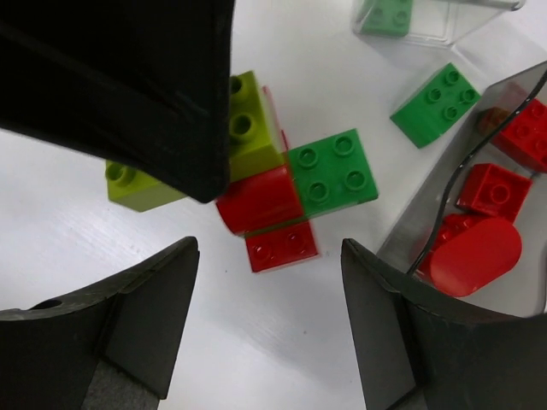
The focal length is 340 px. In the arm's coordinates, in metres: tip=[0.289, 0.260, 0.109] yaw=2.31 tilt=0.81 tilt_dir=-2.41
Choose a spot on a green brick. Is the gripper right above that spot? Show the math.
Green brick: at (447, 97)
Where the gripper would land: (267, 245)
Offset right in the picture: about 0.114 m
Offset up in the picture: about 0.084 m
Picture right, in the arm's axes = (cos(yaw), sin(yaw)) = (cos(2.31), sin(2.31)) = (-0.674, 0.739)
Picture up, in the arm's axes = (-sin(yaw), cos(yaw)) = (-0.739, -0.674)
Move = offset right * picture right + offset up * picture up = 0.114 * (-0.674, 0.739) + 0.084 * (-0.739, -0.674) = (-0.139, 0.028) m
Goal = tip + move = (0.289, 0.260) + (-0.139, 0.028) = (0.150, 0.288) m
Length of the move = sqrt((-0.139)^2 + 0.028^2) = 0.142 m
Lined up (within 0.02 m)? 0.142 >= 0.02, so no
